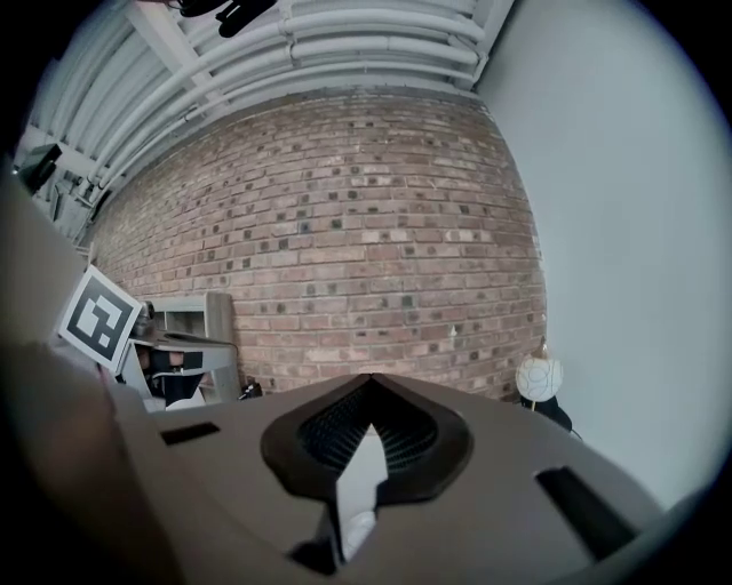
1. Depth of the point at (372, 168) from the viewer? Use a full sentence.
The range from the camera to the point at (372, 168) is 60.9 centimetres.
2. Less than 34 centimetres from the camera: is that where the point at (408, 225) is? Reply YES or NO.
NO
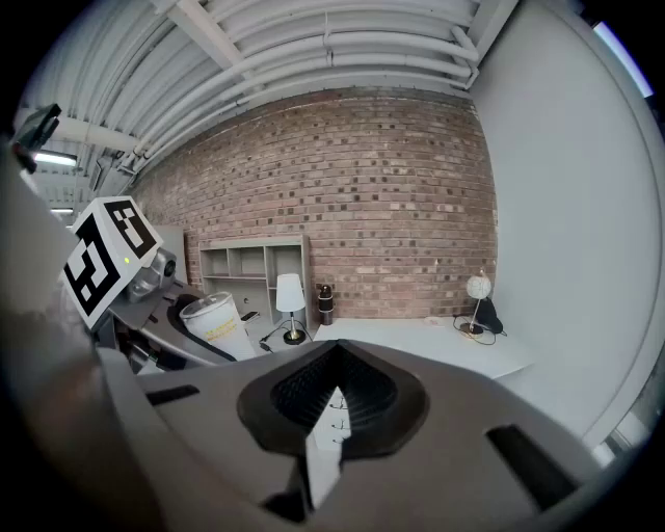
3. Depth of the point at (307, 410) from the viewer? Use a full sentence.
The range from the camera to the point at (307, 410) is 7.2 centimetres.
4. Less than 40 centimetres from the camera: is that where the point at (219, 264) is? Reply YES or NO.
NO
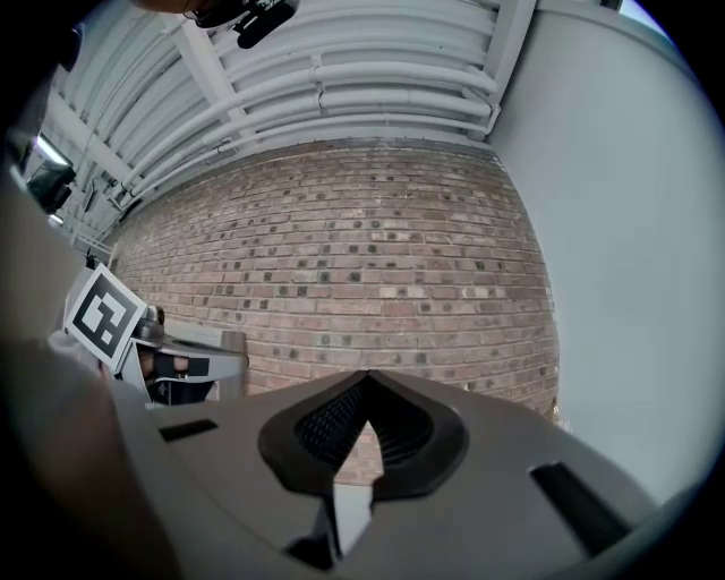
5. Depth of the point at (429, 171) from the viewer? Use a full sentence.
The range from the camera to the point at (429, 171) is 77.5 centimetres.
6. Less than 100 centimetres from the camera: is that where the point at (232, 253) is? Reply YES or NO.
YES
